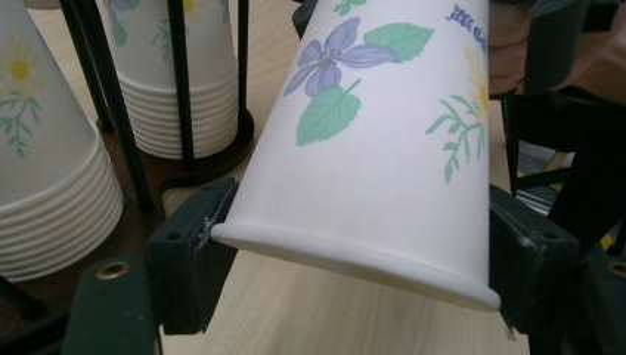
Which lies at the greater depth: point [312, 280] or point [548, 59]?
a. point [548, 59] b. point [312, 280]
b
Depth to point [222, 176], please.
a. 0.829 m b. 0.217 m c. 0.530 m d. 0.339 m
b
Now determine: point [83, 58] or point [59, 261], which is farther from the camera?
a. point [59, 261] b. point [83, 58]
b
If you measured straight from point [59, 261] to point [83, 58] with a ruler, what would you get?
a. 0.109 m b. 0.178 m c. 0.066 m d. 0.293 m
a
Camera distance of point [417, 247]?
a. 0.080 m b. 0.044 m
b
